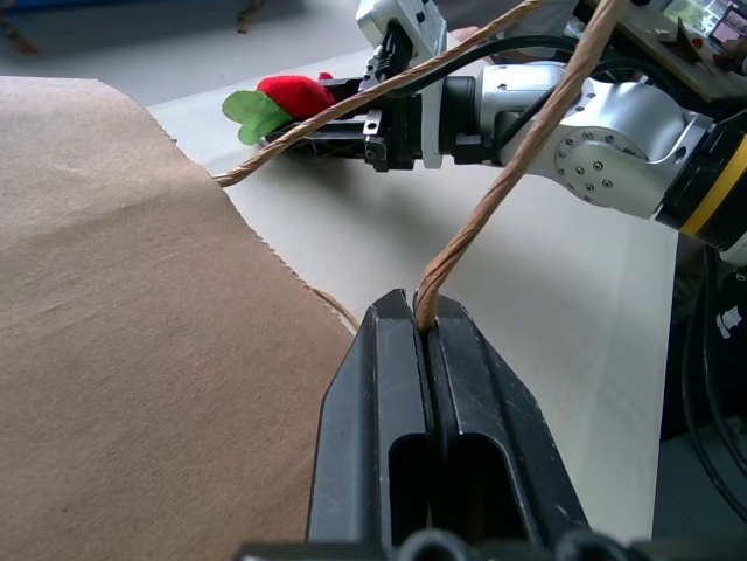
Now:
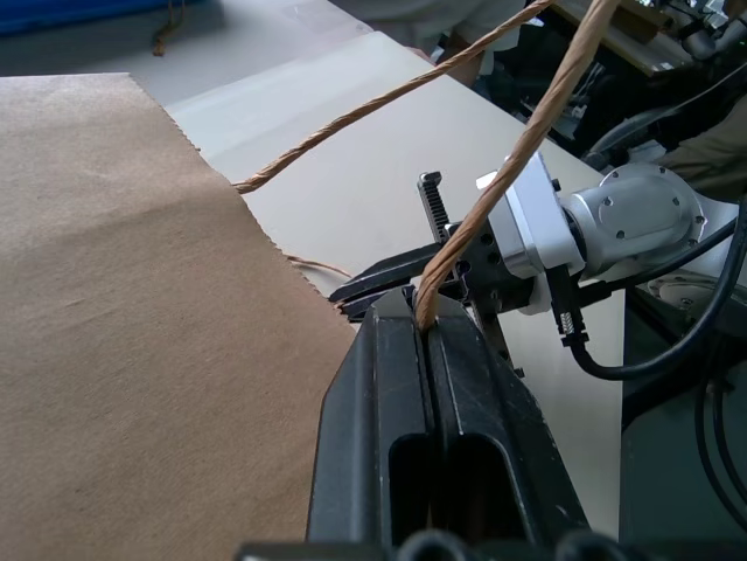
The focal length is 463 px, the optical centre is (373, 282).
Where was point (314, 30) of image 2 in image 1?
hidden
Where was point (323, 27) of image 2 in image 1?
hidden
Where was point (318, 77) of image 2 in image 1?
hidden
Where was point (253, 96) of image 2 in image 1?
hidden
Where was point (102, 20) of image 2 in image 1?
out of view
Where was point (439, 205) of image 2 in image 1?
hidden
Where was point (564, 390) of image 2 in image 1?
[600, 390]
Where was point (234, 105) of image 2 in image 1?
hidden
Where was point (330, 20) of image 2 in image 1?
hidden
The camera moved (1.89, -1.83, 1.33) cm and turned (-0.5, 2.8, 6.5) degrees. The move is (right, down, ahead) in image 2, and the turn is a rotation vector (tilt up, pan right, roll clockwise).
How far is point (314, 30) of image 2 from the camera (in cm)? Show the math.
Match in image 1: hidden, so can't triangulate
Depth ≈ 50.8 cm
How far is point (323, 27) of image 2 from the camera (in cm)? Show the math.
Match in image 1: hidden, so can't triangulate
Depth ≈ 52.6 cm
